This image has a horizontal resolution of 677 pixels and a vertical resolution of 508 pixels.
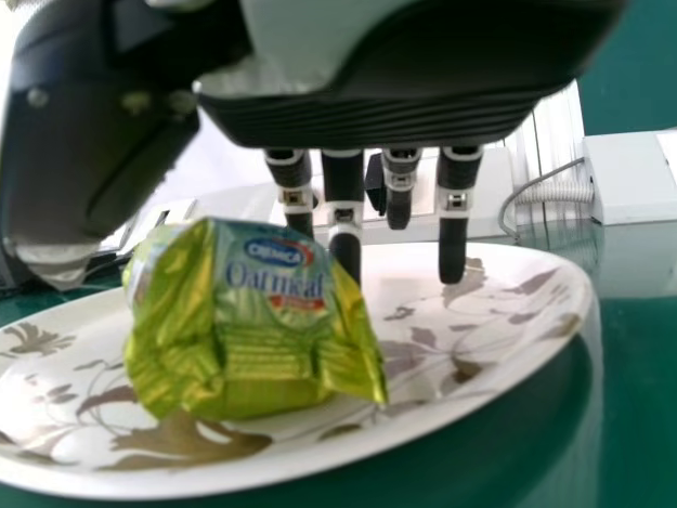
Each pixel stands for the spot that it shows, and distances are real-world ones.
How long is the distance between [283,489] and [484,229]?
0.369m

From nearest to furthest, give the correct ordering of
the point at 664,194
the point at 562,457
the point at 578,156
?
the point at 562,457 < the point at 664,194 < the point at 578,156

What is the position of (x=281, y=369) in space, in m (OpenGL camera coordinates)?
(-0.013, -0.027, -0.091)

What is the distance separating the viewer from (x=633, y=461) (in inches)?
2.31

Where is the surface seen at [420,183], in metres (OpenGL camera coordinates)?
(0.094, 0.082, -0.459)

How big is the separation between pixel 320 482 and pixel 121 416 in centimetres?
6.5

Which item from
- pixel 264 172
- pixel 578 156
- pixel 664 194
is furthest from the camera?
pixel 264 172

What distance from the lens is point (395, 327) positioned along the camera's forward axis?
149 mm

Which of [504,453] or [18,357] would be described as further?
[18,357]

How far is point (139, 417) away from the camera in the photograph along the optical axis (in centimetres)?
10.1

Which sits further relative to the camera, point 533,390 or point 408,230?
point 408,230

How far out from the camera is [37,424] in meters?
0.097

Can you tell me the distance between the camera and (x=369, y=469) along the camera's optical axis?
76mm

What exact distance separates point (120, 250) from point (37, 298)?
25.0cm

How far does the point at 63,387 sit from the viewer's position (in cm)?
12.7

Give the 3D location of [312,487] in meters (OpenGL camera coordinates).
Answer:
(-0.006, -0.045, -0.072)

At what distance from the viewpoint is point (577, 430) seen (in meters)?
0.074

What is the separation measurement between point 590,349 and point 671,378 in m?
0.030

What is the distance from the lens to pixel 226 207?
599 millimetres

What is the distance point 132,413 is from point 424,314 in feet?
0.363

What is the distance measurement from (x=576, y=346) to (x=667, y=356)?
2.9 centimetres

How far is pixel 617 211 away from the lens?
33.9 cm

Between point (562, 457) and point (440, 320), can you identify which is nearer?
point (562, 457)
